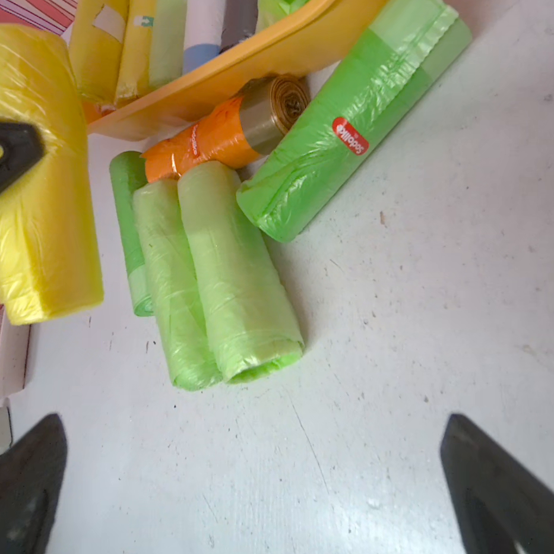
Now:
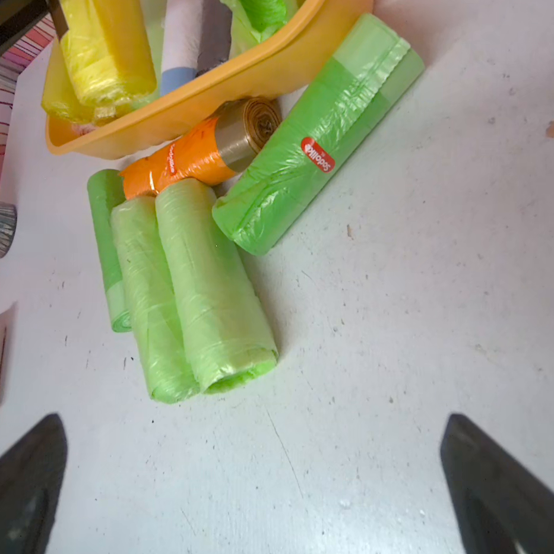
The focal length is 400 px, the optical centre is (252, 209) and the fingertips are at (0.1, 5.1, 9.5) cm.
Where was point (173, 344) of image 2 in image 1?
[196, 332]
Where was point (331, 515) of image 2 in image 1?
[358, 514]
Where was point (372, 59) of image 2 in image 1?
[413, 30]
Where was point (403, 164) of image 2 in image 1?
[445, 146]
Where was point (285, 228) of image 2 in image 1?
[313, 214]
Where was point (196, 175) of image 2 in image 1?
[219, 157]
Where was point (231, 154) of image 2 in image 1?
[257, 135]
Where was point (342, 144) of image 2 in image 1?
[378, 124]
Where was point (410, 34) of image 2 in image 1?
[457, 1]
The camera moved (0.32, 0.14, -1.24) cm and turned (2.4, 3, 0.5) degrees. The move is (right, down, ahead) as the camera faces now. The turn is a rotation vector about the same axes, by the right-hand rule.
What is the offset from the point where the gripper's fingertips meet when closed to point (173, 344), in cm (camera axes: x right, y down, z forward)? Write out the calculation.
Match in image 1: (196, 332)
Lens distortion: small
Corrected for the turn = (196, 332) rotated by (-2.4, -3, -0.5) degrees = (175, 352)
Disparity in y = 352 - 344 = 8 px, too small to triangulate
Depth ≈ 27.5 cm
Right of the camera ≈ -5.4 cm
Down from the camera ≈ 8.6 cm
Offset = (right, down, depth) - fingertips = (-5.4, 8.6, 27.5) - (0.1, 5.1, 9.5) = (-5.5, 3.5, 18.0) cm
Is that point where the fingertips would close? no
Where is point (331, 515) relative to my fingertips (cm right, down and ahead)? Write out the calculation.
Match in image 1: (358, 514)
Lens distortion: small
Corrected for the turn = (358, 514) rotated by (-2.4, -3, -0.5) degrees = (342, 536)
Disparity in y = 536 - 515 = 21 px
Pixels from centre = 536 - 209 = 327 px
Depth = (focal length * move down - pixels from centre * move ahead) / disparity = (400 * 0.14 - 327 * (-1.24)) / 21 = (56 - (-405.48)) / 21 = 461.48 / 21 = 22.0 cm
Right of the camera ≈ 4.3 cm
Down from the camera ≈ 15.7 cm
Offset = (right, down, depth) - fingertips = (4.3, 15.7, 22.0) - (0.1, 5.1, 9.5) = (4.2, 10.6, 12.5) cm
Is that point where the fingertips would close? no
